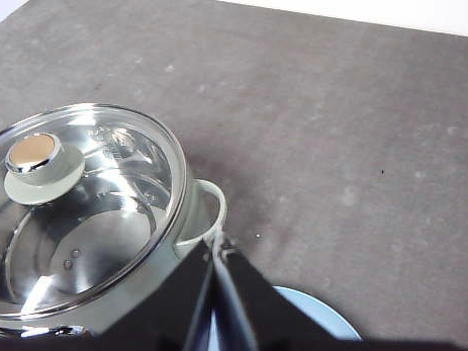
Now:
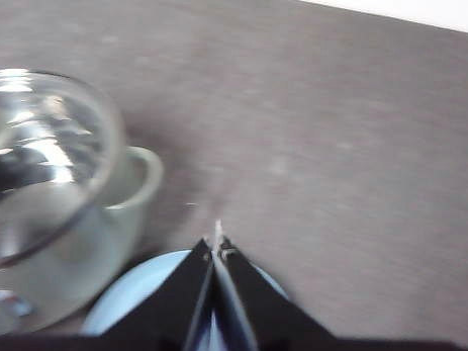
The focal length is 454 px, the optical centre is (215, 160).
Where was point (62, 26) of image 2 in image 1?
[124, 57]
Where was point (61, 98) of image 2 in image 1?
[127, 131]
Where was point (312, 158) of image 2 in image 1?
[383, 187]
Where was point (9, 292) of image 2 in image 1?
[84, 328]
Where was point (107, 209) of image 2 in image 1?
[178, 245]
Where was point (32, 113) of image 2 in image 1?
[101, 145]
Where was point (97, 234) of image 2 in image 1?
[167, 269]
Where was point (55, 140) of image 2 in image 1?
[122, 170]
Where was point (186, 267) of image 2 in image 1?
on the gripper
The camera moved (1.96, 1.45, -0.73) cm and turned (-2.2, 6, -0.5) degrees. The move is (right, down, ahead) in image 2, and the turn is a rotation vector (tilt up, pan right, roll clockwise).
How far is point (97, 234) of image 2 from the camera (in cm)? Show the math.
Same point in image 1: (167, 269)
Lens distortion: small
With the camera's turn undone = (167, 269) rotated by (2.2, -6, 0.5) degrees = (118, 252)
Parallax in x = 118 - 97 = 21 px
Pixels from centre = 118 - 215 = -97 px
Depth = (focal length × move right - pixels from centre × move ahead) / parallax = (454 × 1.96 - (-97) × (-0.73)) / 21 = (889.84 - 70.81) / 21 = 819.03 / 21 = 39.0 cm
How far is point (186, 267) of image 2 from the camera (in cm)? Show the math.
Same point in image 1: it moves with the camera, so can't triangulate
Depth ≈ 10.6 cm
